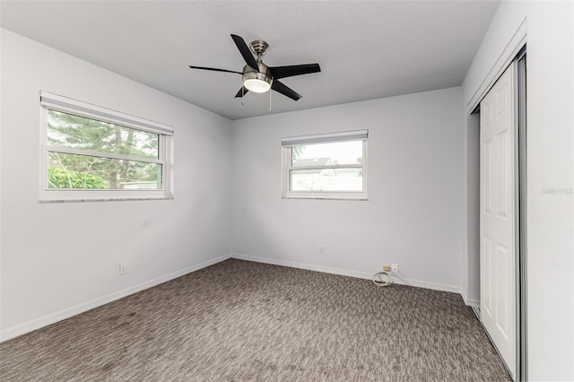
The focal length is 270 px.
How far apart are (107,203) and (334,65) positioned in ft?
9.19

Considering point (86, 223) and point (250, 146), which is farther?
point (250, 146)

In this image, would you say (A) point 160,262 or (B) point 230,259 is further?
(B) point 230,259

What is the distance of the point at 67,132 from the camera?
265 cm

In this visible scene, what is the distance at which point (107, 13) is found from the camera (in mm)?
1952

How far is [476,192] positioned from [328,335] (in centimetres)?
214

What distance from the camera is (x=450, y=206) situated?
3.27 m

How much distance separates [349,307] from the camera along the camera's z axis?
282 cm

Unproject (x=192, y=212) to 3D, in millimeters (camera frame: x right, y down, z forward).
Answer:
(-1414, 315, 3992)

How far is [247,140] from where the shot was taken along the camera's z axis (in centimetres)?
466

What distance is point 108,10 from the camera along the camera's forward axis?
1.91 m

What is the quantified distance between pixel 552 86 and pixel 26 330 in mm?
3886

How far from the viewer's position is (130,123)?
3.14 metres

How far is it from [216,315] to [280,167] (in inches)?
96.3

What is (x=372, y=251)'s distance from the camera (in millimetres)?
3674

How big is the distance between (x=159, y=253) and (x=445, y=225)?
364cm

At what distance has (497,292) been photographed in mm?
2014

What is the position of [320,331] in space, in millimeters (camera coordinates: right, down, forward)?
(294, 1226, 2334)

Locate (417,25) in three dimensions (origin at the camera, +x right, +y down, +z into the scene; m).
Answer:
(1.00, -1.27, 2.05)

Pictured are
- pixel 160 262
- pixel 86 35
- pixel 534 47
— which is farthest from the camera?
pixel 160 262

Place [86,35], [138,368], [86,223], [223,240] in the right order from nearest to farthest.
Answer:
1. [138,368]
2. [86,35]
3. [86,223]
4. [223,240]

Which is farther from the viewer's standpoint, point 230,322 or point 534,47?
point 230,322

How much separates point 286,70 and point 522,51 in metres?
1.52
